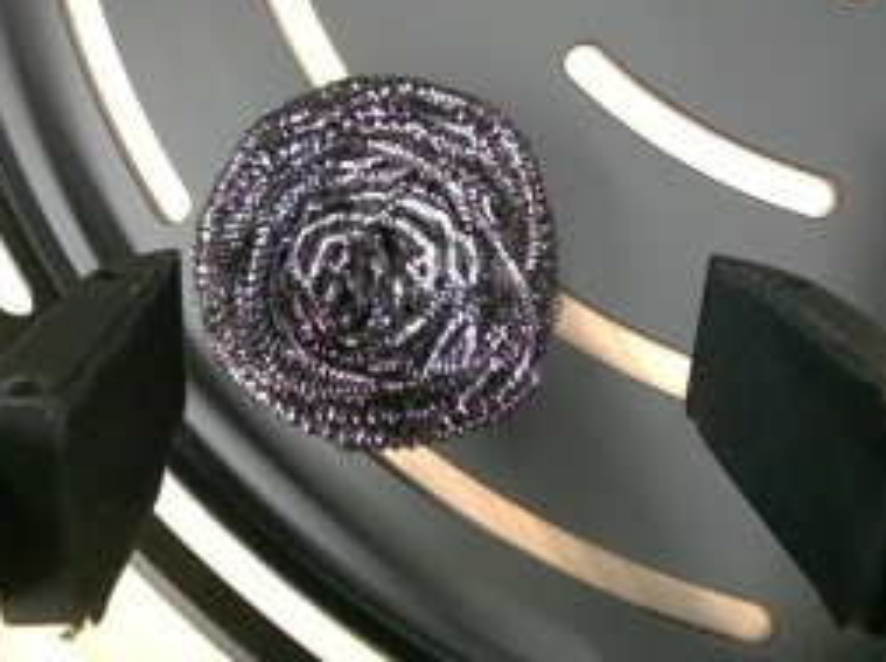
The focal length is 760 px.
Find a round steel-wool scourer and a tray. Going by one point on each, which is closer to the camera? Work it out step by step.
Round steel-wool scourer: pixel (376, 281), depth ≈ 11.1 cm
Tray: pixel (709, 33), depth ≈ 14.3 cm
Depths: 11.1 < 14.3
Closer to the camera: round steel-wool scourer
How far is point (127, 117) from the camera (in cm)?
15.7
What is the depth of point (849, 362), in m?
0.069
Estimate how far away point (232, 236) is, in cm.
11.7
